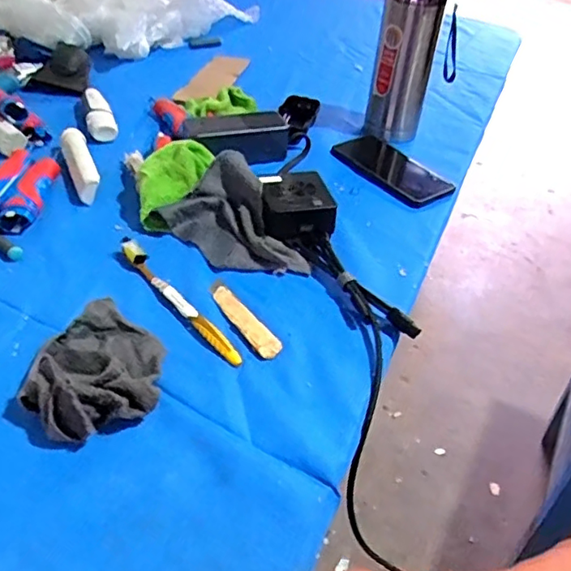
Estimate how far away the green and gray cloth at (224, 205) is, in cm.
59.4
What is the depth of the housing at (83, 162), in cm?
67.0
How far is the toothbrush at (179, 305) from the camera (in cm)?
51.8
